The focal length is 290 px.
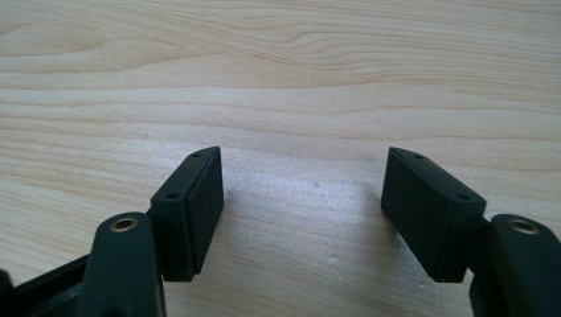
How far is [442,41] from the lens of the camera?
0.507ft

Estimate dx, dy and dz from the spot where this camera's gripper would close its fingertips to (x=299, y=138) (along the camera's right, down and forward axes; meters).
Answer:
(0.000, -0.015, 0.012)

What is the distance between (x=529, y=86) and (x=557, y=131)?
0.026 m

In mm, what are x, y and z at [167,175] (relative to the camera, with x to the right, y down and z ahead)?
(-45, 7, 115)

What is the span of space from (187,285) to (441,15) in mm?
191

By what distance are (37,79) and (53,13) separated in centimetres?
5.1

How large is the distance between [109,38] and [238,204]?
0.389 feet

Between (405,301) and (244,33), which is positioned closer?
(405,301)

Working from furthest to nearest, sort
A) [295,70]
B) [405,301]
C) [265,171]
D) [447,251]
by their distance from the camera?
[295,70] → [265,171] → [405,301] → [447,251]

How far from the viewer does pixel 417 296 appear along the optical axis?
3.78 inches

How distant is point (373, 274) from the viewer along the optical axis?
0.325ft

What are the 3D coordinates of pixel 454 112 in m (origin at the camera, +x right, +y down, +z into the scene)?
(0.081, -0.021, 0.132)

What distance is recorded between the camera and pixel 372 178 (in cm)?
11.6

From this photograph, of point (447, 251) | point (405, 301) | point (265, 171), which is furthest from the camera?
point (265, 171)

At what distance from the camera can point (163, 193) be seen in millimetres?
67

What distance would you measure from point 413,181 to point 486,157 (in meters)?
0.067

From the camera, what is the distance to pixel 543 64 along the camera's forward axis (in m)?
0.148

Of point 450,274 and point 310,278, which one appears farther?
point 310,278

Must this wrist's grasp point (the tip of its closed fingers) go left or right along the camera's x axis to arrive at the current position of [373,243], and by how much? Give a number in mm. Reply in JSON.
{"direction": "right", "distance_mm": 25}

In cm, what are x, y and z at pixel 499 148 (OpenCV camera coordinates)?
(9.5, -0.4, 12.4)

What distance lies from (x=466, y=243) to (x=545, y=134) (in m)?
0.101

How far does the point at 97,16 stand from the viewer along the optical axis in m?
0.161

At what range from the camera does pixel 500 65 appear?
14.7 cm

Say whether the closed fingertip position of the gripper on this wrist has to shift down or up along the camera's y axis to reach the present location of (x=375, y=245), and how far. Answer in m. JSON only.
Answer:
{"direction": "down", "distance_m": 0.025}

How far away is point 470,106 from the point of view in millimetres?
134

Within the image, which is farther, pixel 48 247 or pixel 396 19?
pixel 396 19

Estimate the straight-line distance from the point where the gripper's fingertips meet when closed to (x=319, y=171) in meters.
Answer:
0.009
